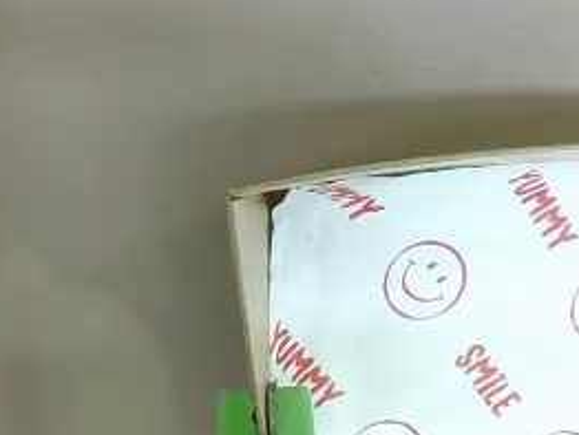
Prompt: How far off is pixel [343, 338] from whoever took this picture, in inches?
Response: 6.6 in

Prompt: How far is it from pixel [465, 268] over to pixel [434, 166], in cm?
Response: 2.7 cm

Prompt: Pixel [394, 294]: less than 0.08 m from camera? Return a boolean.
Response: false

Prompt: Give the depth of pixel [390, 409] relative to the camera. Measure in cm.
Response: 17.7 cm

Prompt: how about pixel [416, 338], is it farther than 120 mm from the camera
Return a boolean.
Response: true

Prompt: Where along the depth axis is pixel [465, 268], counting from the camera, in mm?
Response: 166 mm

